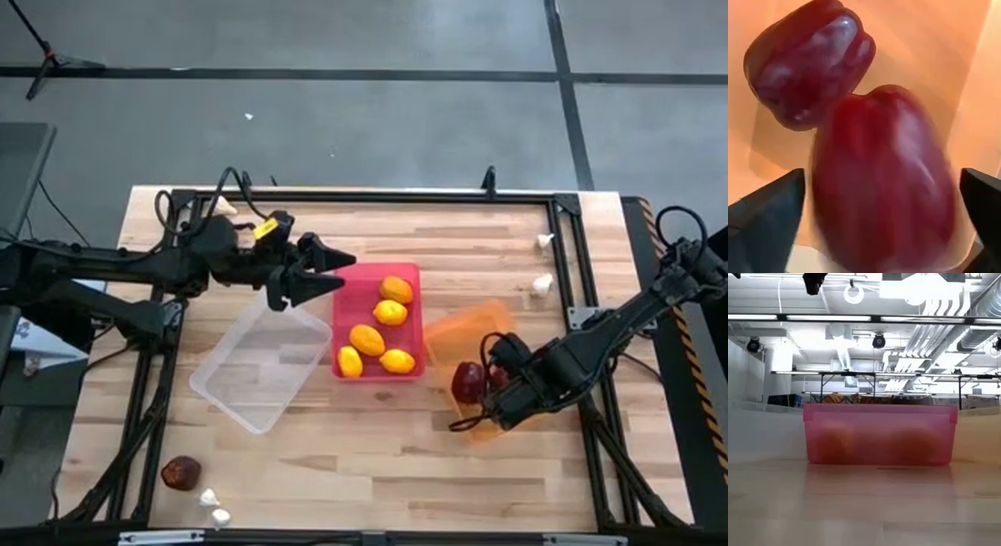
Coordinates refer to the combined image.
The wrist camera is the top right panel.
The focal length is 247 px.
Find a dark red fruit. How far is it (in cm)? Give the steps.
Pixel: (810, 61)
Endpoints: (764, 104), (855, 13)
Apparent size = sqrt((855 - 764)**2 + (104 - 13)**2) = 129 px
Real size ~ 8.1 cm
Distance = focal length * real size / apparent size = 247 * 8.1 / 129 = 15.5 cm
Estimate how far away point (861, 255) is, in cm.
9.3
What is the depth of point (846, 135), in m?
0.095
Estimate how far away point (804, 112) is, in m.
0.160
